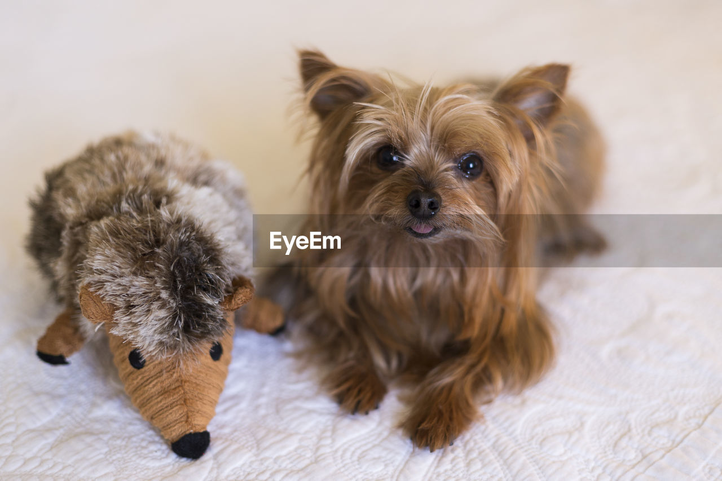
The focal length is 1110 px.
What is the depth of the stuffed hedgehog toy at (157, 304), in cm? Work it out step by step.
Opposite edges: (177, 139), (177, 455)
Actual size: about 16.3 cm
Apparent size = 455 - 139 = 316 px
Distance = focal length * actual size / apparent size = 1110 * 16.3 / 316 = 57.3 cm
